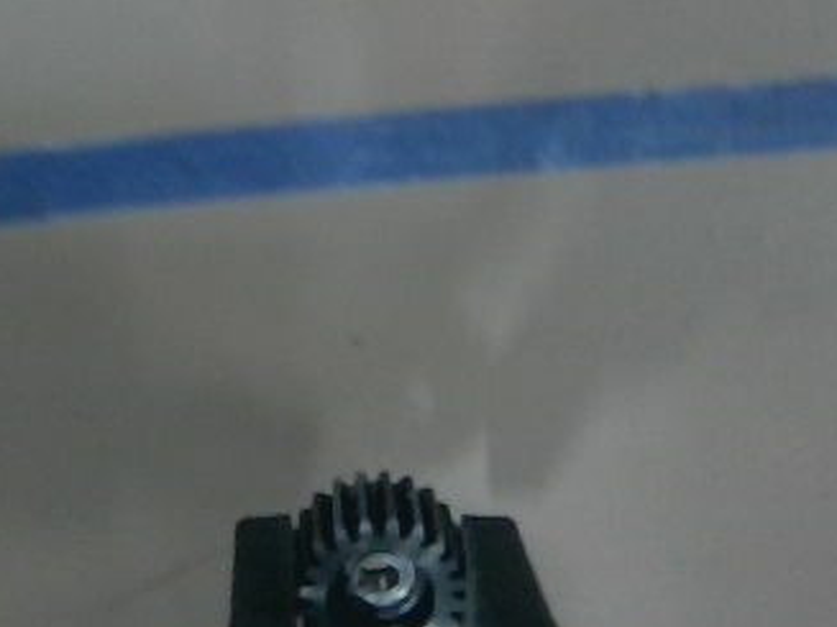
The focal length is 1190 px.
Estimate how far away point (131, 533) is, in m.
0.197
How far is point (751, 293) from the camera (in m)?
0.185
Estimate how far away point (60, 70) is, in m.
0.176
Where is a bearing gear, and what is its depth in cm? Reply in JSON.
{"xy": [382, 551], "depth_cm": 14.6}
